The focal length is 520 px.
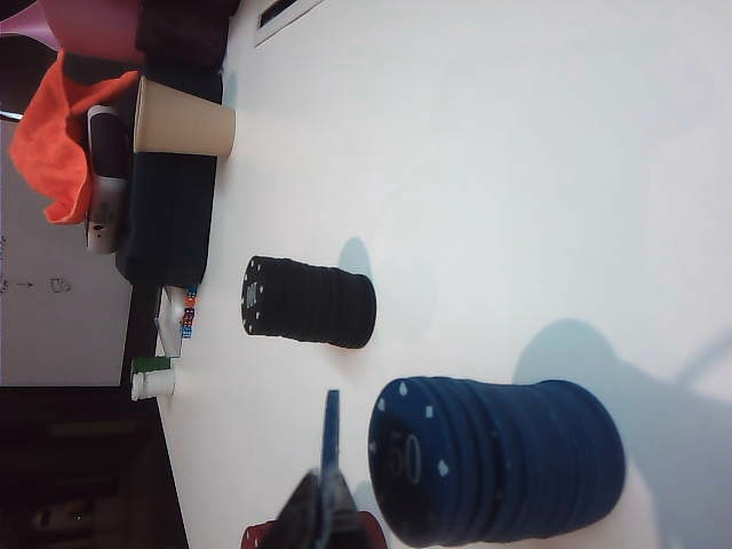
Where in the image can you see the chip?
[329, 434]

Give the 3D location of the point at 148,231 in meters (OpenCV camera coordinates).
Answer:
(-0.255, -0.047, 0.592)

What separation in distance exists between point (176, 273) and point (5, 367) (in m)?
1.972

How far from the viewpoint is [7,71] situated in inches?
93.75

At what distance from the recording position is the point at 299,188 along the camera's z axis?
1.220ft

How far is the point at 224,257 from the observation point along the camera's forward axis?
555 mm

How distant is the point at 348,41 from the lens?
316 mm

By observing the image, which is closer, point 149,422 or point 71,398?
point 71,398

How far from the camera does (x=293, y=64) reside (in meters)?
0.407

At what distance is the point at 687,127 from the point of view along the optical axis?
0.411 feet

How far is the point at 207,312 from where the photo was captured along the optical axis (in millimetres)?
606

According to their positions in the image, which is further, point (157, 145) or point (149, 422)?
point (149, 422)

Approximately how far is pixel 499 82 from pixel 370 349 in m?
0.135

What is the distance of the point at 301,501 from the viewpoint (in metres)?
0.087

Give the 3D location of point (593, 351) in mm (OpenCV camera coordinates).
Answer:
(61, 22, 144)

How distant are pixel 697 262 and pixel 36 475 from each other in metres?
3.824

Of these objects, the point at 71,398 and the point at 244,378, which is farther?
the point at 71,398
